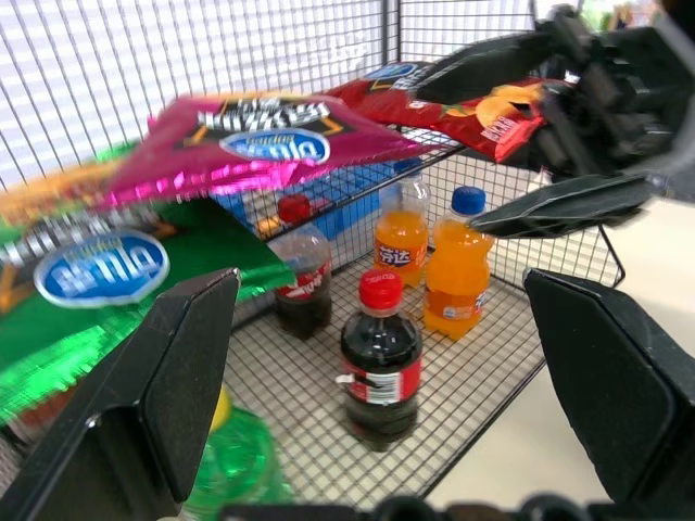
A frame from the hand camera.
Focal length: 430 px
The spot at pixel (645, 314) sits 7 cm from the camera.
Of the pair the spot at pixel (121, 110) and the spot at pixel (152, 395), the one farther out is the spot at pixel (121, 110).
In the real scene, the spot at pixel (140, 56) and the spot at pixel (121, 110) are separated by 6 cm, point to point.
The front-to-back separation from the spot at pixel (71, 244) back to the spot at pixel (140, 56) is 20 cm.
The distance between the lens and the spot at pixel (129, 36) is 40 cm.
